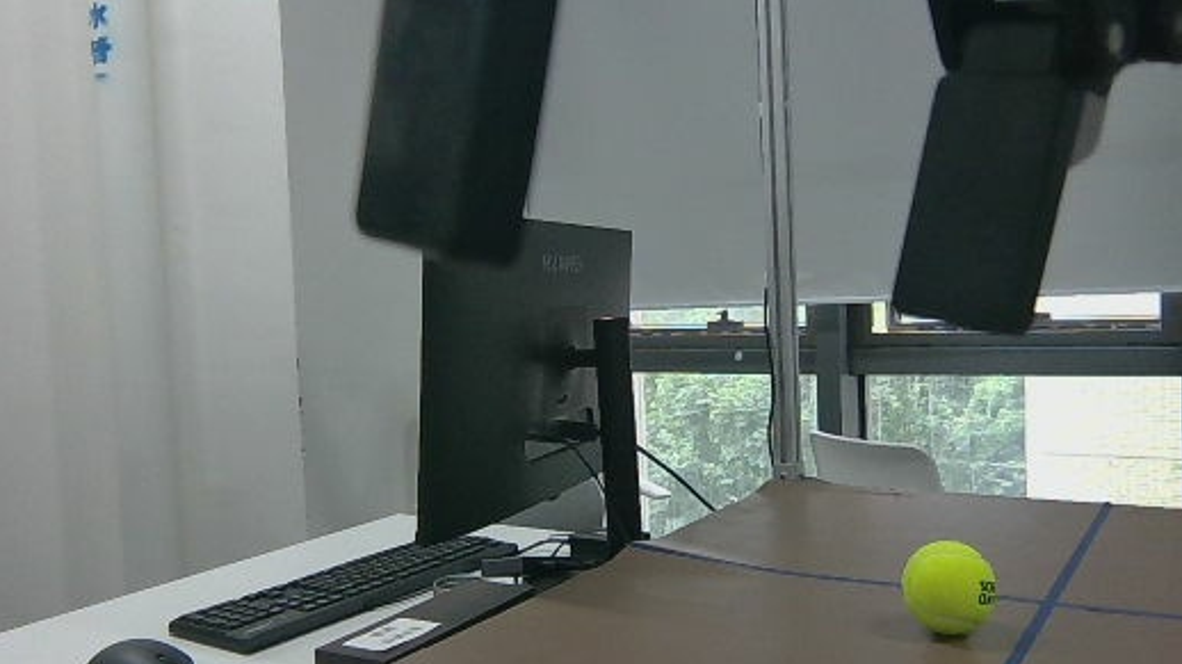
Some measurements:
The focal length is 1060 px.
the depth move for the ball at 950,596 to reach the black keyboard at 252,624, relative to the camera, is farther
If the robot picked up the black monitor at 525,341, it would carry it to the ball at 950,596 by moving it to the right in the frame.
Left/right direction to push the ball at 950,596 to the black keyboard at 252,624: left.
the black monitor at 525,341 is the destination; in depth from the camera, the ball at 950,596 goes farther
